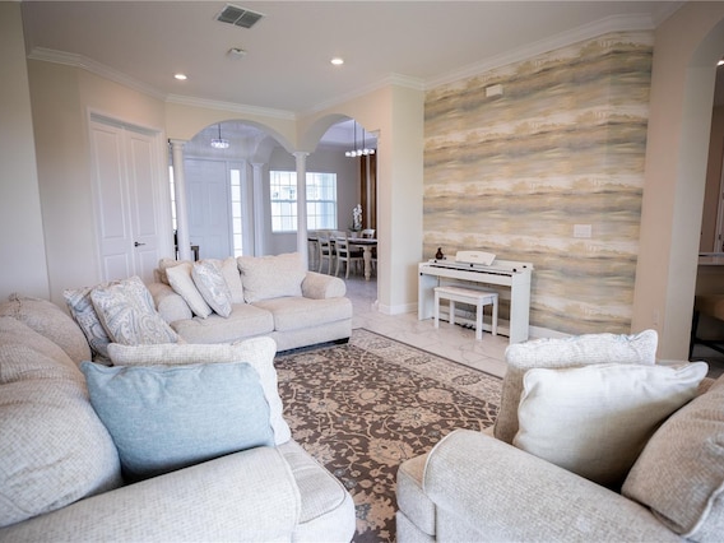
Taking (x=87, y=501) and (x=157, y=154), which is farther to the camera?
(x=157, y=154)

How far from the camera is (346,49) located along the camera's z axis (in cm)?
422

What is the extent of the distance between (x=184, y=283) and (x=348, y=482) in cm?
217

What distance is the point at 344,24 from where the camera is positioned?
12.1ft

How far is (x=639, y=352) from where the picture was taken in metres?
1.32

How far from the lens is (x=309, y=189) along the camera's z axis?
10401mm

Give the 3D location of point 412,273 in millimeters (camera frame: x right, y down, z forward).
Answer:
(663, 25, 5543)

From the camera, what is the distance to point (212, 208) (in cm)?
906

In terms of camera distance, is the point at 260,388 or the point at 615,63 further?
the point at 615,63

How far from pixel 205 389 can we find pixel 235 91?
5.51 m

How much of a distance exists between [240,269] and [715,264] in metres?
4.32

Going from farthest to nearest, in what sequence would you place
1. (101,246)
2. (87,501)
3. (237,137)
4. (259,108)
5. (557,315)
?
1. (237,137)
2. (259,108)
3. (101,246)
4. (557,315)
5. (87,501)

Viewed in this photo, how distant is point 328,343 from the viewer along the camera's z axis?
423 centimetres

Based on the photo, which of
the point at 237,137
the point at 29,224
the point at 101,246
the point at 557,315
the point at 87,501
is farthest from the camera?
the point at 237,137

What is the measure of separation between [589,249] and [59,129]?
214 inches

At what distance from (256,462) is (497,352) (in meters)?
3.24

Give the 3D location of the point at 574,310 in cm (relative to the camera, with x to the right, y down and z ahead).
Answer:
(204, 37, 402)

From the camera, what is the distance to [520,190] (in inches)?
173

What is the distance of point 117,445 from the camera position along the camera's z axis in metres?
1.13

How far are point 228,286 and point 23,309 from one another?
6.45 feet

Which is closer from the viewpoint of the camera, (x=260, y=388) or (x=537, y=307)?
(x=260, y=388)

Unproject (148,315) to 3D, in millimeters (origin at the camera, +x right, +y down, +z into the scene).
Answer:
(-1270, 262, 2584)

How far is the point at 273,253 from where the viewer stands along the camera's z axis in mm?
9927
